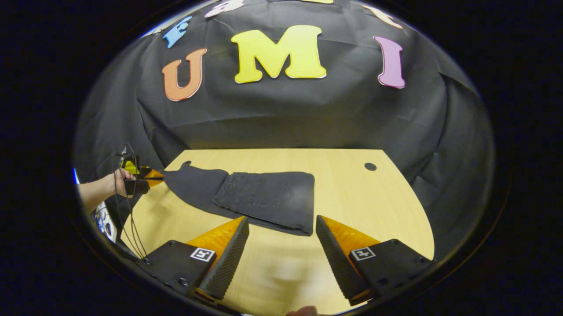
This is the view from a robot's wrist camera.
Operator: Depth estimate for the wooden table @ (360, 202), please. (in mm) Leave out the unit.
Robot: 366
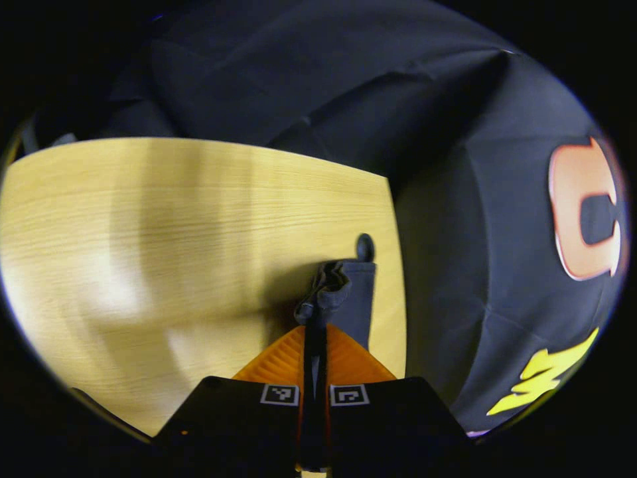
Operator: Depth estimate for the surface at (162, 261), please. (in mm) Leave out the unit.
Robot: 140
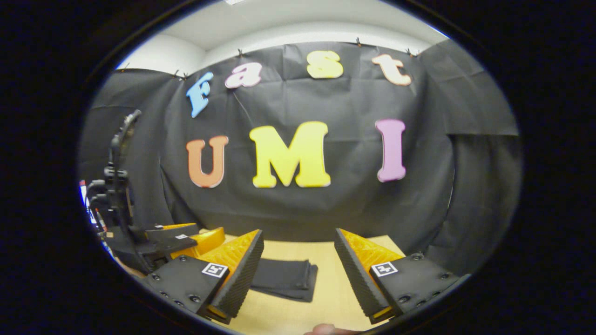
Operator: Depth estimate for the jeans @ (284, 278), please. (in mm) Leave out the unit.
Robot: 391
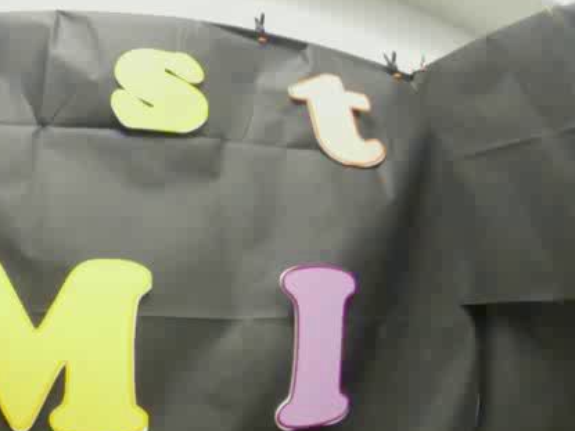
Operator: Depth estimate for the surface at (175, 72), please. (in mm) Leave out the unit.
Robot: 935
